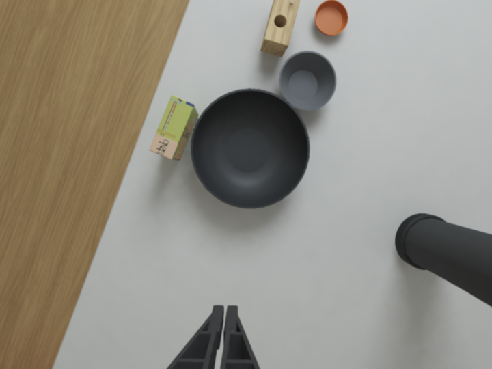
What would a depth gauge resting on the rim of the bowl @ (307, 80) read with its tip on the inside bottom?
approximately 1.1 inches

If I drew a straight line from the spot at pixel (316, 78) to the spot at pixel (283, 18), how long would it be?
approximately 3.9 inches

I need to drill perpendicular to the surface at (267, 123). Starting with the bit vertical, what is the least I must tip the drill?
approximately 32°

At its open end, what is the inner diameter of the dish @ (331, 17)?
approximately 1.9 inches

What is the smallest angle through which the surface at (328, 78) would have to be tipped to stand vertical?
approximately 32°

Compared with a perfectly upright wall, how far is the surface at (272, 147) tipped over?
approximately 83°

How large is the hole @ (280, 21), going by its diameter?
approximately 0.7 inches

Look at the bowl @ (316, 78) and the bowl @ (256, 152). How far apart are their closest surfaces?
approximately 0.4 inches

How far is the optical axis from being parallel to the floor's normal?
approximately 6°

